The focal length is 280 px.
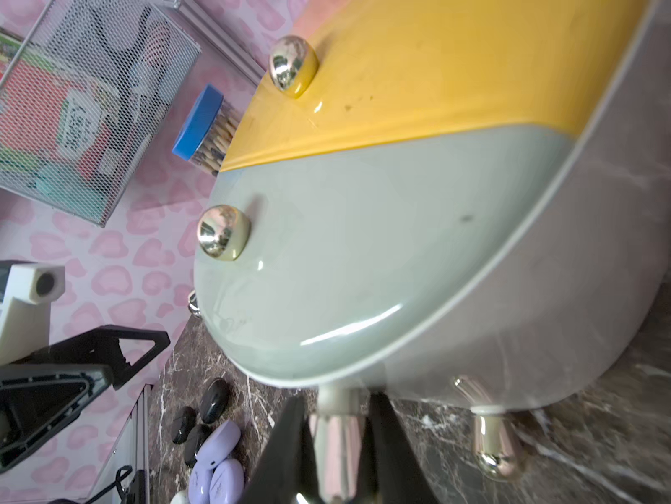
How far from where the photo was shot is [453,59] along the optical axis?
6.5 cm

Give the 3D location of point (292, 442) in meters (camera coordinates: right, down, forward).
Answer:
(-0.012, 0.047, 0.074)

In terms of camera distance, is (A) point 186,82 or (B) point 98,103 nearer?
(B) point 98,103

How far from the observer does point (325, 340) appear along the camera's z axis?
2.61 inches

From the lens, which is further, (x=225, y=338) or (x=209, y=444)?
(x=209, y=444)

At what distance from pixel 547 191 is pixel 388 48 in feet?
0.22

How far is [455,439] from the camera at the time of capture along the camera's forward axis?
190mm

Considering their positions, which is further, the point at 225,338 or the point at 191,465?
the point at 191,465

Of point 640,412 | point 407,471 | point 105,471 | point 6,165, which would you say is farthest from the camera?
point 105,471

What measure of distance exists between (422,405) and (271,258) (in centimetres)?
18.2

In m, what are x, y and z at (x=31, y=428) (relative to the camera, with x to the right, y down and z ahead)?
(-0.212, 0.114, 0.191)

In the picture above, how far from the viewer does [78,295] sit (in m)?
0.57

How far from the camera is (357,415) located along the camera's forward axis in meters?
0.07

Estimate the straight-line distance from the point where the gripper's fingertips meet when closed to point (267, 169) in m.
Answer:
0.09

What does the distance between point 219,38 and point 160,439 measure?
735 mm

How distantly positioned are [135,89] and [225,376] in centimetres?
46.8

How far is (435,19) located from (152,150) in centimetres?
66.8

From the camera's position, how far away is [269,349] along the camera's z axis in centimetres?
7.5

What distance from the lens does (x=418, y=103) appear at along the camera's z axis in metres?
0.07

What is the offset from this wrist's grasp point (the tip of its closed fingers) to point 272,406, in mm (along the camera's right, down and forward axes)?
(-73, 120, 238)

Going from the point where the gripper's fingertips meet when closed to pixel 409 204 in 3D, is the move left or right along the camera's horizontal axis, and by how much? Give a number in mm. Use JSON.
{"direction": "right", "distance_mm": 17}

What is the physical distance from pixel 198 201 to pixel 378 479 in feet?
2.28

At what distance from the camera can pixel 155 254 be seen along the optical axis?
633 mm

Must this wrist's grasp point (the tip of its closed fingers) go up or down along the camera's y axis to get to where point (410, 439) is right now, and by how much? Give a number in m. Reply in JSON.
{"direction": "down", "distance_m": 0.078}

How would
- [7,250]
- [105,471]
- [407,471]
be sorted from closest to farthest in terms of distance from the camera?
[407,471], [7,250], [105,471]

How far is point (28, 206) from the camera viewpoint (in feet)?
1.66

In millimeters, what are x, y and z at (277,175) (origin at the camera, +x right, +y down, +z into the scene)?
(-23, -28, 113)
